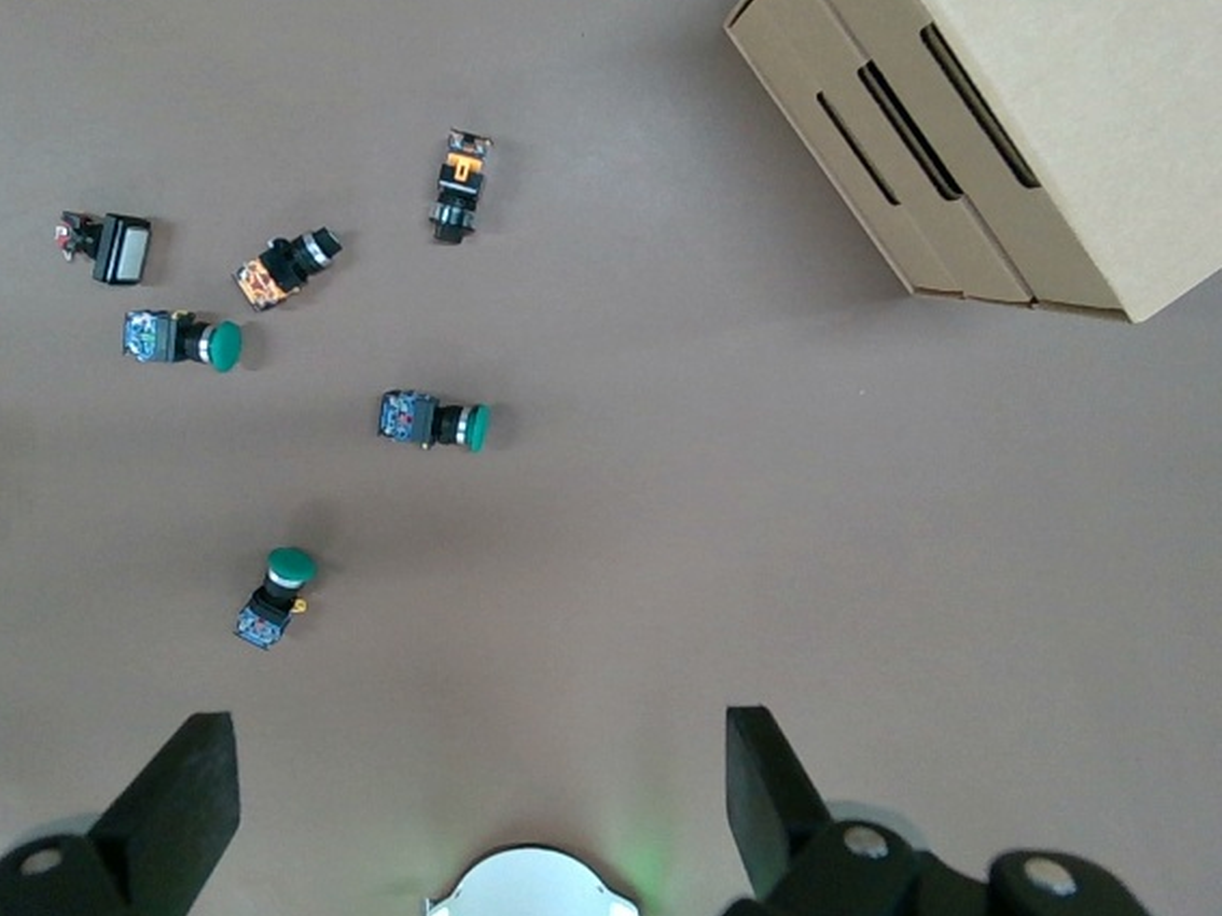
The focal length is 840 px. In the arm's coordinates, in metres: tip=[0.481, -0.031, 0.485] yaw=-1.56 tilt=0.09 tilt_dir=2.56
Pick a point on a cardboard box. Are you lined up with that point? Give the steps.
Cardboard box: pixel (1052, 95)
Going straight down, the gripper lands at: (547, 378)
Offset right in the image ≈ 0.227 m
Offset up in the image ≈ 0.158 m
Image right, in the arm's axes = (cos(yaw), sin(yaw)) = (cos(-1.56), sin(-1.56)) = (0.011, -1.000)
Image up, in the arm's axes = (-sin(yaw), cos(yaw)) = (1.000, 0.011)
Move = offset right · image right + offset up · image up = 0.227 · (0.011, -1.000) + 0.158 · (1.000, 0.011) = (0.160, -0.225) m
Target = tip + move = (0.481, -0.031) + (0.160, -0.225) = (0.641, -0.256) m
Distance to move = √(0.160² + (-0.225)²) = 0.276 m
Lined up (within 0.02 m)? 0.276 ≥ 0.02, so no
